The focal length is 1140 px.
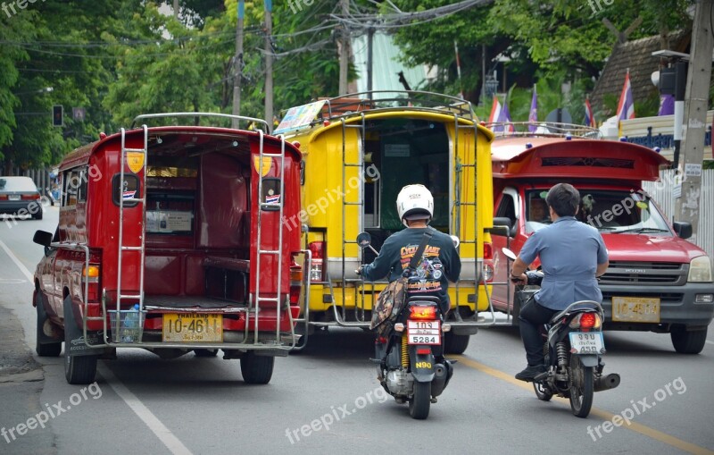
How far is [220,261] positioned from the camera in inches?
445

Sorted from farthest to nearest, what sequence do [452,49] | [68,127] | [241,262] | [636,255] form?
1. [68,127]
2. [452,49]
3. [636,255]
4. [241,262]

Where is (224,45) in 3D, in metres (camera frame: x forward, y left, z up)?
(51.12, 5.93, 8.14)

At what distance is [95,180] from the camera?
9.46 meters

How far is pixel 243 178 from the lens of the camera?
11.5m

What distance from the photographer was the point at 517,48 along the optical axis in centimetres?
4378

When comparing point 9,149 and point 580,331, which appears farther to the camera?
point 9,149

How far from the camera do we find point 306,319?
32.3 ft

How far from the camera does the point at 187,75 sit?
50.7 metres

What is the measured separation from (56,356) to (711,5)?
12.4 meters

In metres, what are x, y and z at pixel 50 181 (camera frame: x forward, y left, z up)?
(79.19, 21.24, 3.22)

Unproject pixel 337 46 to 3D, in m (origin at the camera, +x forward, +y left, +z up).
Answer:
(43.12, 0.72, 6.84)

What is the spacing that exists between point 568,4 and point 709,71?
3986 millimetres

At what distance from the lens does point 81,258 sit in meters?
9.88

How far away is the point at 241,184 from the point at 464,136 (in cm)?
241

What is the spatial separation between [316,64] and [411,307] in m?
32.9

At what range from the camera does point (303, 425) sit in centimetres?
837

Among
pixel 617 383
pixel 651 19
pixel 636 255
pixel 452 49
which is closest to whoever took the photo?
pixel 617 383

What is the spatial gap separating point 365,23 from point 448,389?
24696 millimetres

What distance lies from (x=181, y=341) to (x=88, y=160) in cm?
171

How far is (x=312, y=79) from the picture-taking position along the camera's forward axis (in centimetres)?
4153

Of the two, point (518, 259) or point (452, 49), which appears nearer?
point (518, 259)

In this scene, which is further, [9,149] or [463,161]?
[9,149]
